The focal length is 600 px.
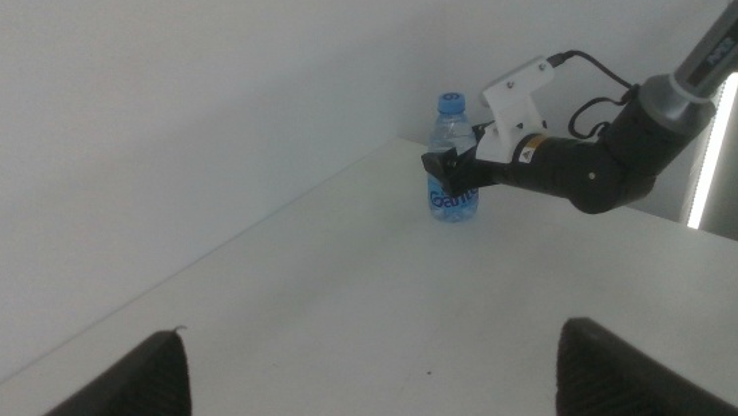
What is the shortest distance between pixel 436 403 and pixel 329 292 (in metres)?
0.197

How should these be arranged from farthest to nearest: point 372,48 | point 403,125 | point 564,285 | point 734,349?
point 403,125, point 372,48, point 564,285, point 734,349

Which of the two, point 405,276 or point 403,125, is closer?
point 405,276

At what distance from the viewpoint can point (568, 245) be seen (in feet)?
2.319

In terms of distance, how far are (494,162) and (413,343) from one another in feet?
0.658

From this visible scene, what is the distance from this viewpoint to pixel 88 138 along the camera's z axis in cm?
61.3

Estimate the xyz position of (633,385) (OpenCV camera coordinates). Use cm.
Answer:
(3.9, 2.6, 9.1)

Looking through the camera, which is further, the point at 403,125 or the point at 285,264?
the point at 403,125

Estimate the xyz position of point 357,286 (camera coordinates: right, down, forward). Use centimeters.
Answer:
(-1.3, 9.1, 69.7)

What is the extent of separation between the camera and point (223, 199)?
769 mm

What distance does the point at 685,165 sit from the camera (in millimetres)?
822

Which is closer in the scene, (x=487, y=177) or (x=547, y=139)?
(x=547, y=139)

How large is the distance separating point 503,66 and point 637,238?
0.370 metres

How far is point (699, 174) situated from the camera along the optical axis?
816mm

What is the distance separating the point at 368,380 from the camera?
586 mm

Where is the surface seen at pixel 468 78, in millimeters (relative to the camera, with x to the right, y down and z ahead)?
(166, -216, 1017)

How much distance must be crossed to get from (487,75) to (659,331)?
1.720 ft

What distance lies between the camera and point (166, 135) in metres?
0.678

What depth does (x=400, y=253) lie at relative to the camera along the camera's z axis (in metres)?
0.734

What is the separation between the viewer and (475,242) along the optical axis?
0.730m

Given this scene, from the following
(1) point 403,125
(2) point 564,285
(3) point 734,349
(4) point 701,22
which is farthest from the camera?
(1) point 403,125

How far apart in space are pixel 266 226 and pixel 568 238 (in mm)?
388

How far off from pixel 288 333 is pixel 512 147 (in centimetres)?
30.5
